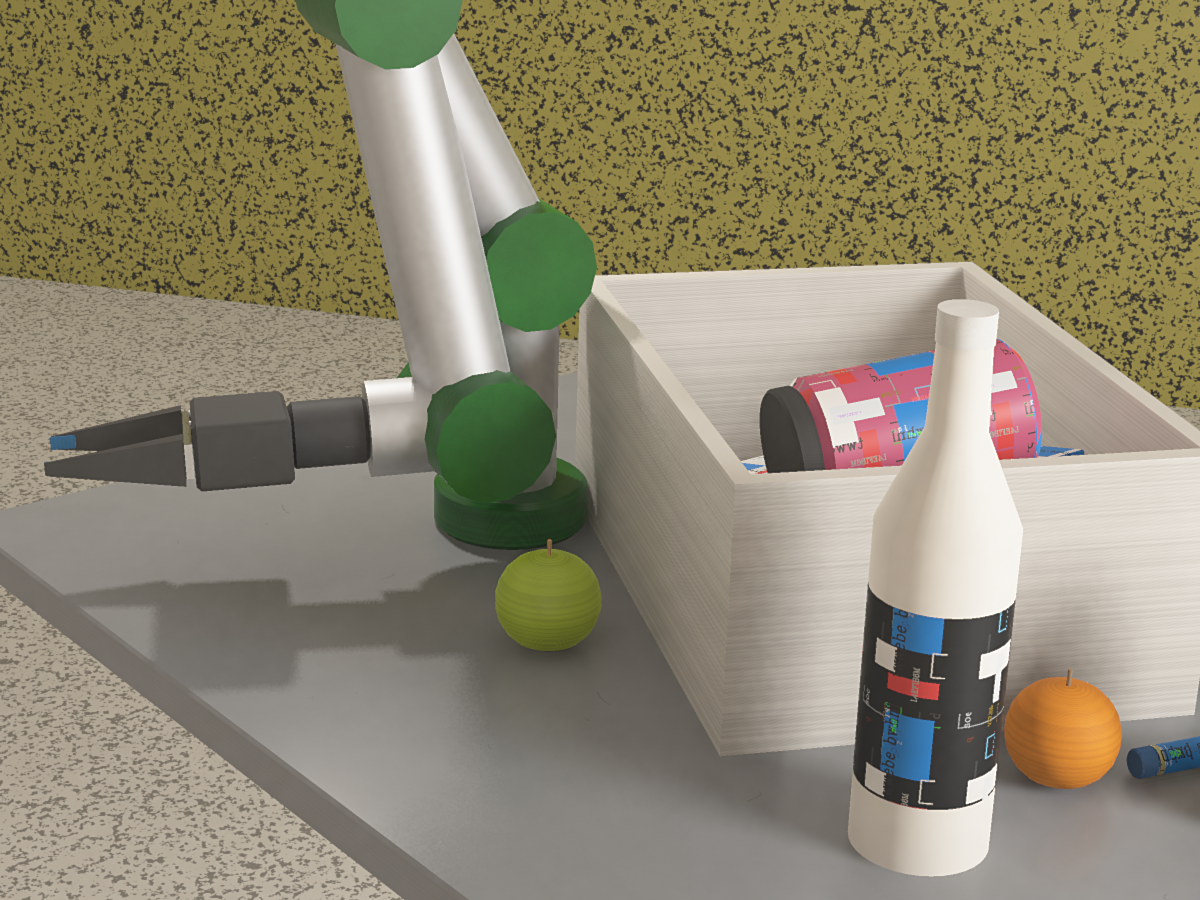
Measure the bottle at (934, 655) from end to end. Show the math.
Physical size ≈ 30.6 cm
Edges: (913, 874), (970, 300)
Size in the image = √((970 − 913)² + (874 − 300)²) = 577 px
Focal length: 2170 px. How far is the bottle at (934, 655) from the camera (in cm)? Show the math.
Depth = focal length × physical size / size in the image = 2170 × 30.6 / 577 = 115.1 cm
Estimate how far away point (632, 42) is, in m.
3.92
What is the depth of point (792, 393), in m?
1.28
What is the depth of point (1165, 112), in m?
3.72
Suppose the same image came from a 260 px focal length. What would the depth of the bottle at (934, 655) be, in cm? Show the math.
Depth = focal length × physical size / size in the image = 260 × 30.6 / 577 = 13.8 cm
